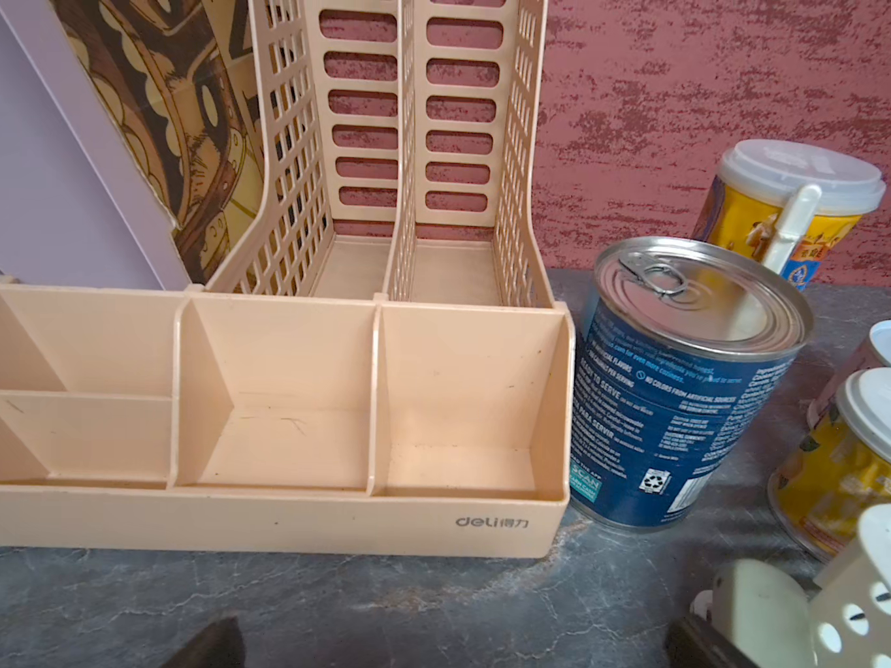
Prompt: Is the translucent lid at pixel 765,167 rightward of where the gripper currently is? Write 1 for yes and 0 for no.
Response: 1

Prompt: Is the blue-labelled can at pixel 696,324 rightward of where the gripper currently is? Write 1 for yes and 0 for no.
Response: 1

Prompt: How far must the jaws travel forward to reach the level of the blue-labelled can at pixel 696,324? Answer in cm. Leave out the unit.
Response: 10.0

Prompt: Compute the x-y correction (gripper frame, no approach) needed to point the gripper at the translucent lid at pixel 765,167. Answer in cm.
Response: right by 13.7, up by 8.2

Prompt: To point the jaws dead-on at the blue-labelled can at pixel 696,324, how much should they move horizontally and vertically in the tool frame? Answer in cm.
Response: right by 9.3, up by 3.2

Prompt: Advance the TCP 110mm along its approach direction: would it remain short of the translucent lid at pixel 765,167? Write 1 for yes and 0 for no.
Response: 1

